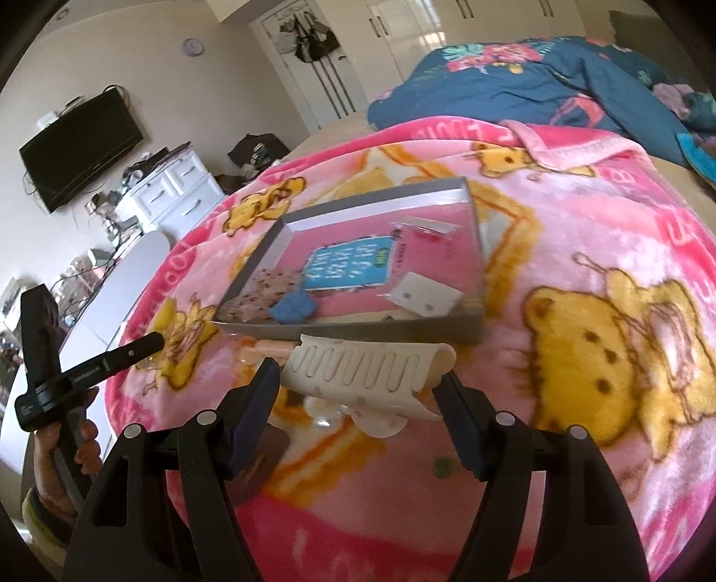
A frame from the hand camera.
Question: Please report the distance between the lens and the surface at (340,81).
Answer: 2473 mm

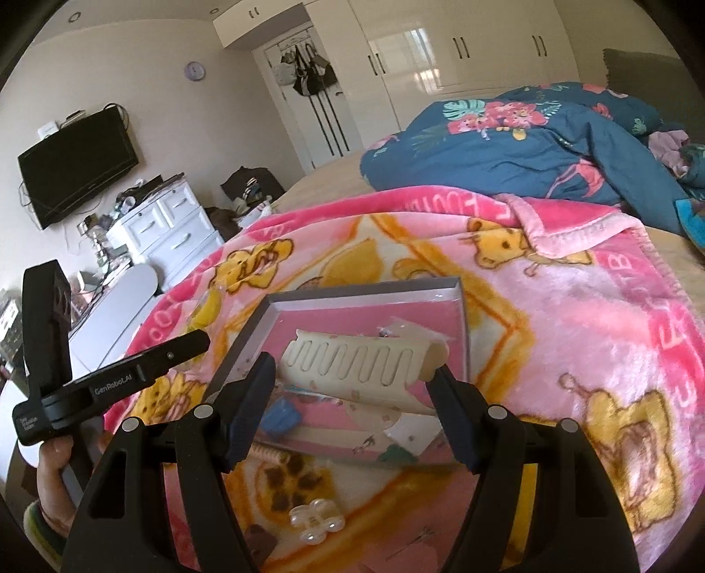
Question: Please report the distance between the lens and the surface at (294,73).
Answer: 2356 mm

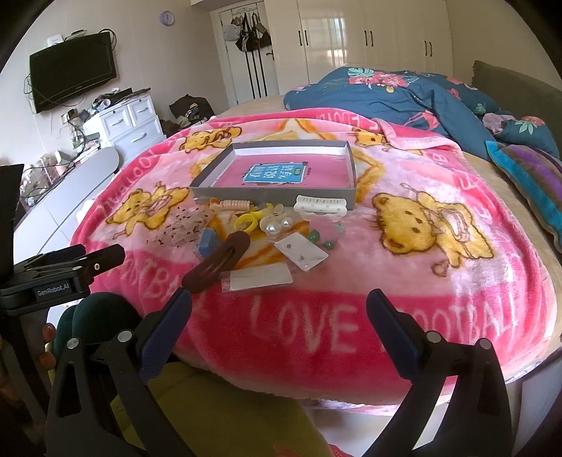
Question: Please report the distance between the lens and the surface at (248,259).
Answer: 279 mm

